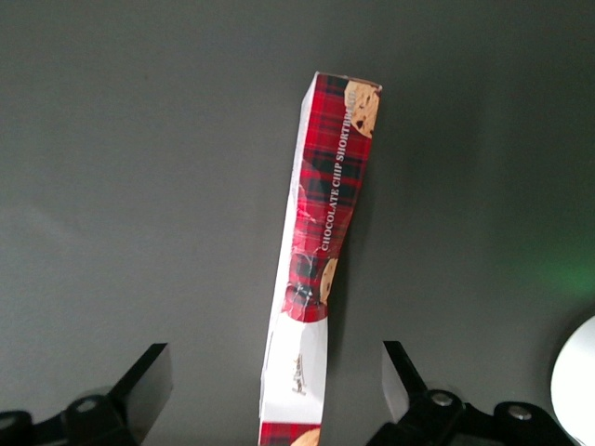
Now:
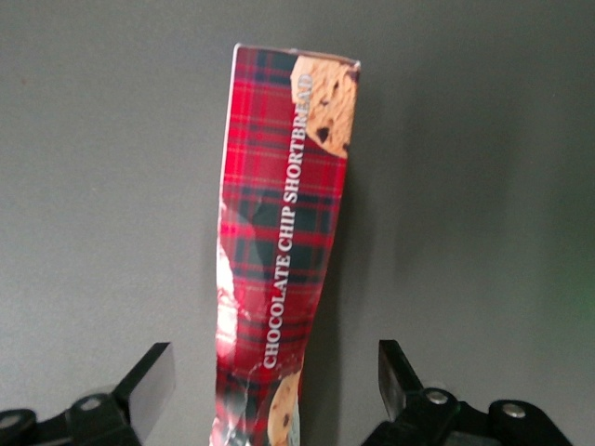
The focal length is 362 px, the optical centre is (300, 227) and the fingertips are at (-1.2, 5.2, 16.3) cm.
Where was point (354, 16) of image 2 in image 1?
[372, 49]
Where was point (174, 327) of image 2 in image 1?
[236, 250]
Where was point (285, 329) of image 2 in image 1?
[333, 230]
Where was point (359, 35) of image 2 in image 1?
[373, 61]
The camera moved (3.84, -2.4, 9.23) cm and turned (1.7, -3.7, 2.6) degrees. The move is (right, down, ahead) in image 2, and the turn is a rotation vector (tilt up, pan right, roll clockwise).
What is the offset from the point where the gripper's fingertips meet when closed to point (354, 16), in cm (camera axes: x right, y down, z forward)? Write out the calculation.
Match in image 1: (372, 49)
Lens distortion: small
Without the rotation = (372, 49) rotated by (-1.7, 3.7, -2.6) degrees = (387, 56)
Parallax in y = 56 - 16 = 40 px
Pixels from centre = 56 - 227 = -171 px
Depth = (focal length * move down - pixels from centre * move ahead) / parallax = (362 * (-2.4) - (-171) * 9.23) / 40 = (-868.8 - (-1578.33)) / 40 = 709.53 / 40 = 17.7 cm
Right of the camera = (x - centre x) * depth / focal length = (354 - 300) * 17.7 / 362 = 2.6 cm
Down from the camera = (y - centre y) * depth / focal length = (16 - 227) * 17.7 / 362 = -10.3 cm
Offset = (right, down, depth) - fingertips = (2.6, -10.3, 17.7) - (-1.2, 5.2, 16.3) = (3.8, -15.5, 1.4) cm
Between the fingers? no
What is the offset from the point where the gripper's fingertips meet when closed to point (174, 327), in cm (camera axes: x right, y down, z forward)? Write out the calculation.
Match in image 1: (236, 250)
Lens distortion: small
Without the rotation = (236, 250) rotated by (-1.7, 3.7, -2.6) degrees = (261, 263)
Parallax in x = 261 - 174 = 87 px
Pixels from centre = 261 - 300 = -39 px
Depth = (focal length * move right - pixels from centre * move ahead) / parallax = (362 * 3.84 - (-39) * 9.23) / 87 = (1390.08 - (-359.97)) / 87 = 1750.05 / 87 = 20.1 cm
Right of the camera = (x - centre x) * depth / focal length = (174 - 300) * 20.1 / 362 = -7.0 cm
Down from the camera = (y - centre y) * depth / focal length = (327 - 227) * 20.1 / 362 = 5.6 cm
Offset = (right, down, depth) - fingertips = (-7.0, 5.6, 20.1) - (-1.2, 5.2, 16.3) = (-5.8, 0.4, 3.8) cm
Between the fingers? no
